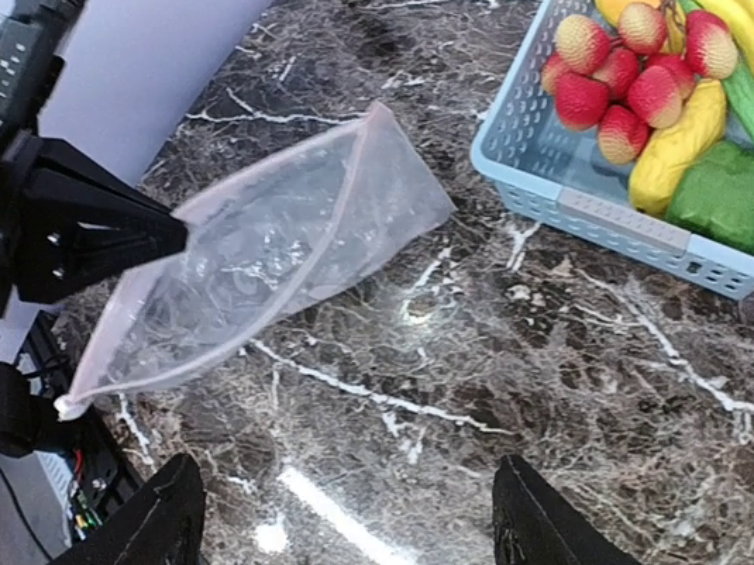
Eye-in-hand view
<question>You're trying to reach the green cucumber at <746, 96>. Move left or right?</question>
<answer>For the green cucumber at <746, 96>, it's right.</answer>
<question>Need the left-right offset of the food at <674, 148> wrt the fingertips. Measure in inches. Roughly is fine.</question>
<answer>Best guess: 8in right.</answer>
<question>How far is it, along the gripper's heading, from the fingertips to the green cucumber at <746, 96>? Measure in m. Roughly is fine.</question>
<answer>0.20m or so.</answer>
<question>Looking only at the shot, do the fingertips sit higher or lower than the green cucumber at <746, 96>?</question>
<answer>In the shot, the fingertips appear lower than the green cucumber at <746, 96>.</answer>
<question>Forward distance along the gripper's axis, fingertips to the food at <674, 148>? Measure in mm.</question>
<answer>199mm along the approach axis.</answer>
